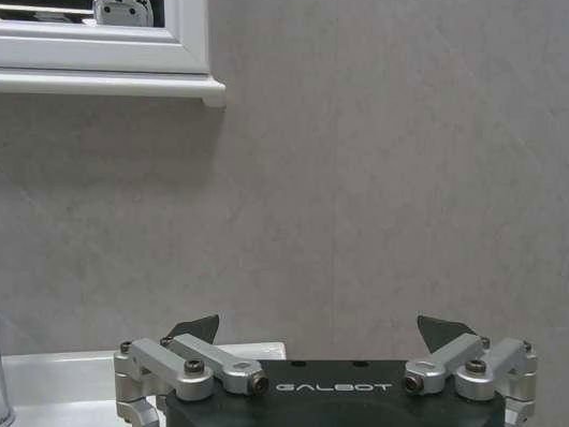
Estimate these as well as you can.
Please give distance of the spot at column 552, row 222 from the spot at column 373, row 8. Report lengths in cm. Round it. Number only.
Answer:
46
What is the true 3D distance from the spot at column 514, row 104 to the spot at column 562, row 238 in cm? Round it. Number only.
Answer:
25
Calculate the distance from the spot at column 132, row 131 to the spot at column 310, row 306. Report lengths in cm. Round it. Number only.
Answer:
37
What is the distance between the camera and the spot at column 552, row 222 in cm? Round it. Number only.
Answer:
69
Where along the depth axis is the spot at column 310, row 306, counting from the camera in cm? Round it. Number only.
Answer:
66
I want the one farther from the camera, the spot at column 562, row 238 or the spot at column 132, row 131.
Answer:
spot at column 562, row 238
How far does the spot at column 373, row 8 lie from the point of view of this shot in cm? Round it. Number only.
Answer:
62
